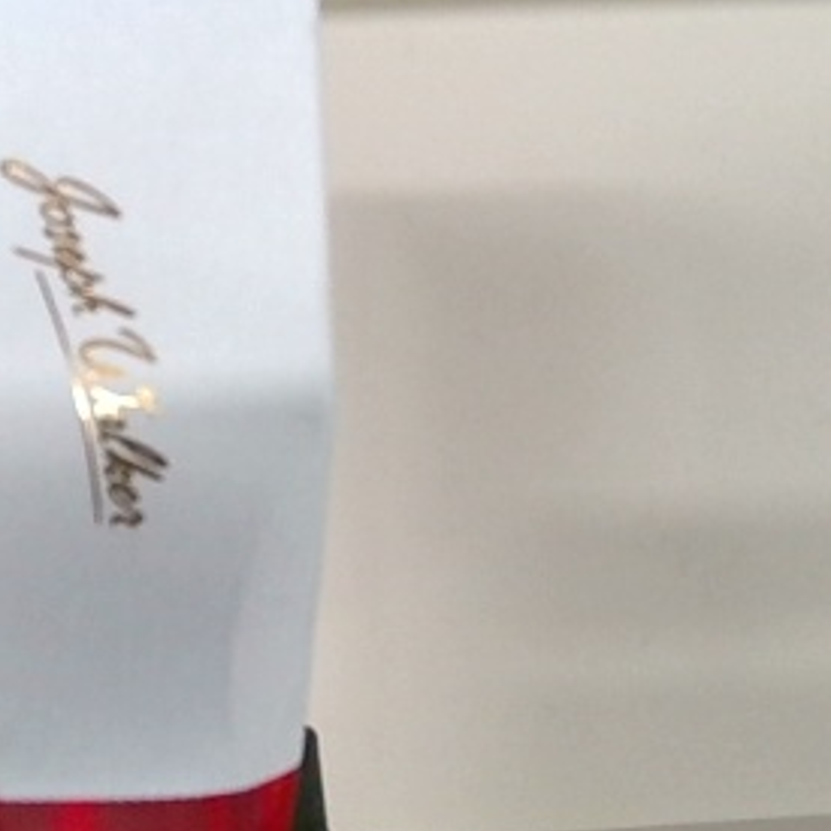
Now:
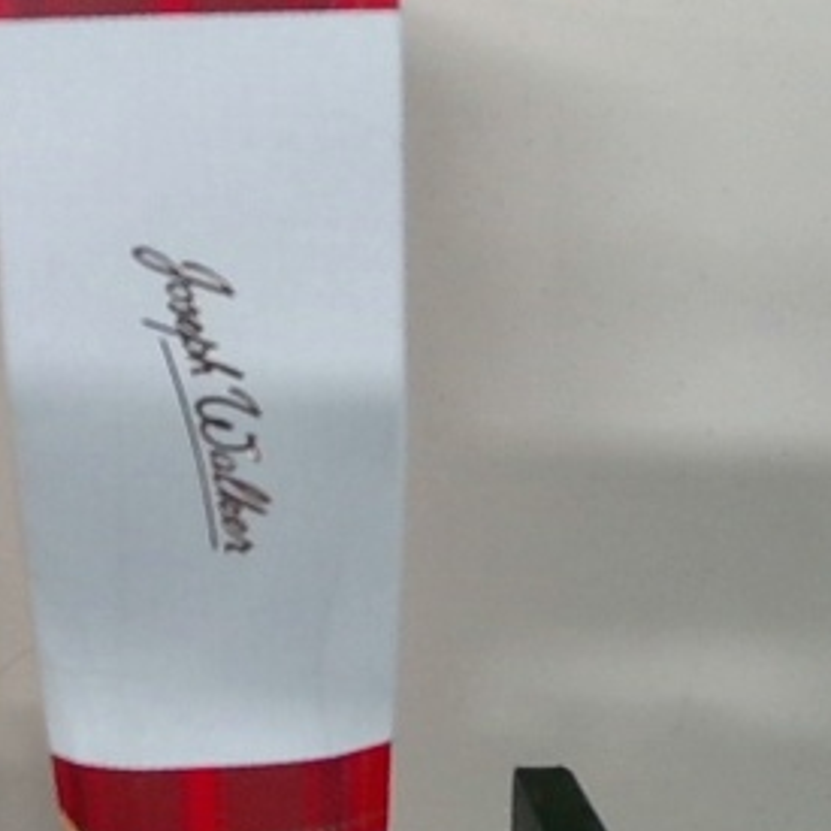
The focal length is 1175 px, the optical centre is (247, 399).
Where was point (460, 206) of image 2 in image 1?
hidden
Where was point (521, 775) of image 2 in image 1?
on the gripper
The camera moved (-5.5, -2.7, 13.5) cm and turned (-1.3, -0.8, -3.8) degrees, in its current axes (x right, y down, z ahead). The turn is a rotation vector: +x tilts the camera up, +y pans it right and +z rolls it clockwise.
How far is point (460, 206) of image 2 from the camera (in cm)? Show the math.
Same point in image 1: hidden, so can't triangulate
Depth ≈ 19.3 cm
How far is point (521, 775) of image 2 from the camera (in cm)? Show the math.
Same point in image 1: it moves with the camera, so can't triangulate
Depth ≈ 14.2 cm
